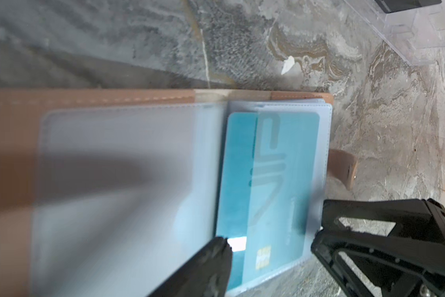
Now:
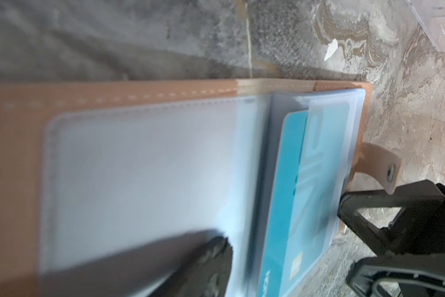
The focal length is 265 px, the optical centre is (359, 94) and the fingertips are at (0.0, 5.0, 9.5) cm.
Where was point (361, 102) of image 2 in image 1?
[324, 111]
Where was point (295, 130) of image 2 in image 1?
[243, 127]
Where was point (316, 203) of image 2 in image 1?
[283, 201]
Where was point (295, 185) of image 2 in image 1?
[251, 177]
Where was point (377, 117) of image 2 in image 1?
[346, 127]
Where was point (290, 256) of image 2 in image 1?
[254, 245]
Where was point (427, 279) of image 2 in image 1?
[381, 254]
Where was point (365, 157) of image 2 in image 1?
[330, 161]
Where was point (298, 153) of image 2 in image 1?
[251, 148]
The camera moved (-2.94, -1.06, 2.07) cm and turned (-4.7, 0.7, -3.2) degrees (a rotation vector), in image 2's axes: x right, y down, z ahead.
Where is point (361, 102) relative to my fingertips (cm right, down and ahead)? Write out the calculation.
Same point in image 1: (324, 111)
Lens distortion: small
Corrected for the turn = (324, 111) rotated by (4.7, -0.7, 3.2) degrees = (320, 87)
Parallax in x = 320 - 361 = -41 px
Pixels from centre = 320 - 359 = -39 px
Depth = (focal length · move right - pixels from centre · move ahead) / parallax = (265 · (-2.94) - (-39) · 2.07) / (-41) = (-779.1 - (-80.73)) / (-41) = -698.37 / (-41) = 17.0 cm
Right of the camera = (x - centre x) · depth / focal length = (361 - 359) · 17.0 / 265 = 0.1 cm
Down from the camera = (y - centre y) · depth / focal length = (102 - 94) · 17.0 / 265 = 0.5 cm
Offset = (right, down, depth) - fingertips = (0.1, 0.5, 17.0) - (0.0, 5.0, 9.5) = (0.1, -4.5, 7.5) cm
Would closing now pinch that exact spot? no
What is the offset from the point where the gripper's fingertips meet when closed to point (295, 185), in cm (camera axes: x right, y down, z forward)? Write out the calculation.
Same point in image 1: (251, 177)
Lens distortion: small
Corrected for the turn = (251, 177) rotated by (4.7, -0.7, 3.2) degrees = (246, 148)
Parallax in x = 246 - 295 = -49 px
Pixels from centre = 246 - 359 = -113 px
Depth = (focal length · move right - pixels from centre · move ahead) / parallax = (265 · (-2.94) - (-113) · 2.07) / (-49) = (-779.1 - (-233.91)) / (-49) = -545.19 / (-49) = 11.1 cm
Right of the camera ≈ -2.7 cm
Down from the camera ≈ 3.5 cm
Offset = (right, down, depth) - fingertips = (-2.7, 3.5, 11.1) - (0.0, 5.0, 9.5) = (-2.7, -1.5, 1.6) cm
Would closing now pinch that exact spot? no
